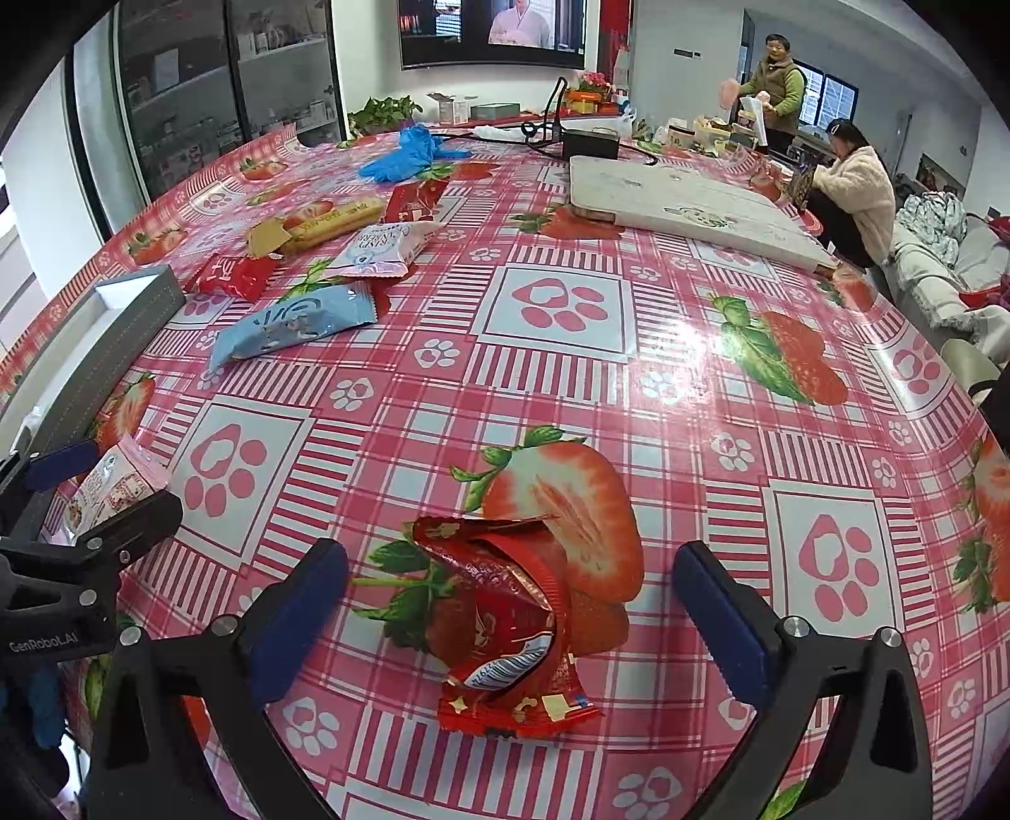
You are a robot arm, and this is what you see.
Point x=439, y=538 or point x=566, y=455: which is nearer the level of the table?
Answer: point x=566, y=455
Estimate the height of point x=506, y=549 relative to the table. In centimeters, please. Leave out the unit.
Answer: 2.9
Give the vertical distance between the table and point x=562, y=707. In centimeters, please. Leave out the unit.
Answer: 1.9
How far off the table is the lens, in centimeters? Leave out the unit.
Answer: 11.4
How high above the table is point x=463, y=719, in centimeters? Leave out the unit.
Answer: 2.5
